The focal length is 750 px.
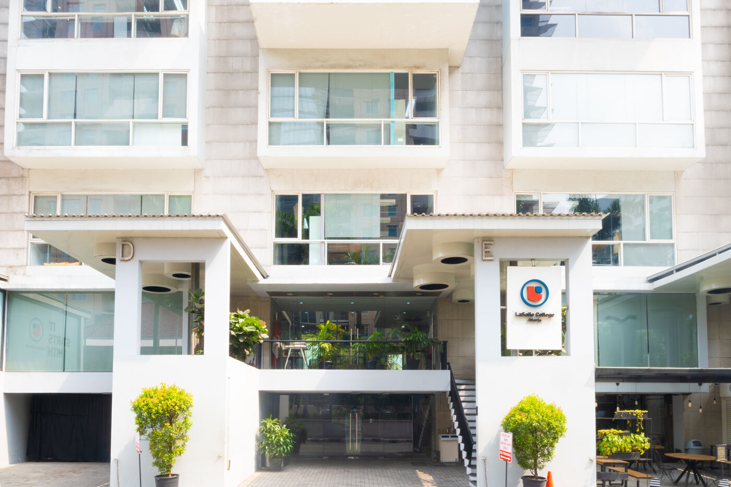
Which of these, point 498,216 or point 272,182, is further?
point 272,182

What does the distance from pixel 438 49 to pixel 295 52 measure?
13.0 feet

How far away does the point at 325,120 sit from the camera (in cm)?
2041

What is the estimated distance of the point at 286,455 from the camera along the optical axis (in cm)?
1870

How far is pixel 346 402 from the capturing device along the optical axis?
2117 centimetres

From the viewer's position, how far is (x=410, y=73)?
20.8 meters

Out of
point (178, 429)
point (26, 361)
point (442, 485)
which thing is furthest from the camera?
point (26, 361)

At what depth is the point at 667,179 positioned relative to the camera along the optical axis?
2084cm

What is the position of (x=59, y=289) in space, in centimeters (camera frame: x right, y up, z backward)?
(-823, -124, -2014)

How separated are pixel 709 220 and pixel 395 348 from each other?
959 cm

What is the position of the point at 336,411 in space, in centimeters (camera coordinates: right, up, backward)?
(-82, -473, -2114)

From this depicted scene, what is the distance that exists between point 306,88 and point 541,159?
672cm

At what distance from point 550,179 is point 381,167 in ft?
15.4

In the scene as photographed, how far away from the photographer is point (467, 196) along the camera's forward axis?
68.2 feet

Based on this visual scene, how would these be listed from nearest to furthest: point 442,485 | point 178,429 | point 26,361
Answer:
point 178,429 → point 442,485 → point 26,361

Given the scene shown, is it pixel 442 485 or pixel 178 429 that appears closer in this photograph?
pixel 178 429

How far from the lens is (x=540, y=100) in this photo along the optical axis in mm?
20344

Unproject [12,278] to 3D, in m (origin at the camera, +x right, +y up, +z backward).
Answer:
(-9.55, -0.96, -20.23)

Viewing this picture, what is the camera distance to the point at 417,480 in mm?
16641

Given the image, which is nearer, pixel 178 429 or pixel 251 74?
pixel 178 429

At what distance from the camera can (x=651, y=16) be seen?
20.8 metres

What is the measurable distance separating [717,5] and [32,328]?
21.3m

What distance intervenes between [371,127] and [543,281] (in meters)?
7.93
